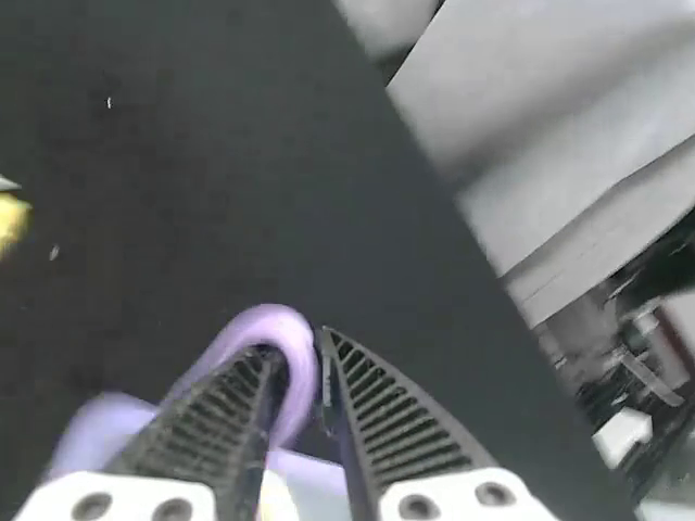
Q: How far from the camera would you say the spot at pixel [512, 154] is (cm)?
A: 50.0
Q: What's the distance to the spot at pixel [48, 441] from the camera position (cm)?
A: 27.0
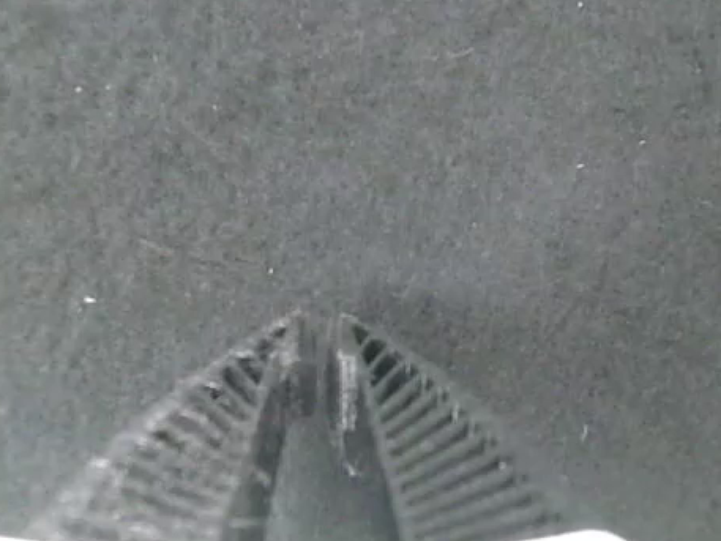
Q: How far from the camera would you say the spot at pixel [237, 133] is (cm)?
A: 15.3
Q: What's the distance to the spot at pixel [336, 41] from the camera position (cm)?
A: 15.5
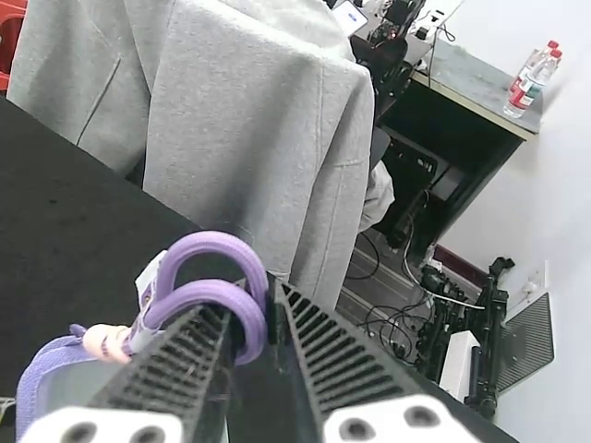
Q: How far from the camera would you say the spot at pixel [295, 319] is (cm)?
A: 10.8
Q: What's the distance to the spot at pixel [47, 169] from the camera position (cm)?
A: 48.9
